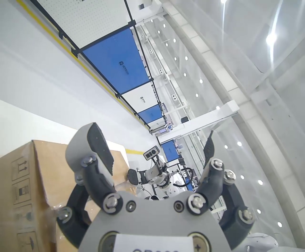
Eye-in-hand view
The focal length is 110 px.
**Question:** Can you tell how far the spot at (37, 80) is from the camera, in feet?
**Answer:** Approx. 3.5 ft

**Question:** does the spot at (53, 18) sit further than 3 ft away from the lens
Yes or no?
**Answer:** Yes

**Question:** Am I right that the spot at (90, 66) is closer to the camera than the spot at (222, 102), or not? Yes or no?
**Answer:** Yes

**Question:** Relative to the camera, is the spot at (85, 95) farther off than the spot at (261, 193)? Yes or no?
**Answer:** No

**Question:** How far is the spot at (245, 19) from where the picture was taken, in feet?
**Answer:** Approx. 11.0 ft

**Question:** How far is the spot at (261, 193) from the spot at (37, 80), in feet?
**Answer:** Approx. 26.7 ft

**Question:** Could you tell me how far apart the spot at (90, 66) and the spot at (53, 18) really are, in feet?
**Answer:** Approx. 3.3 ft

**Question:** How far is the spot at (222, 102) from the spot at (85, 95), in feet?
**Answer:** Approx. 18.5 ft

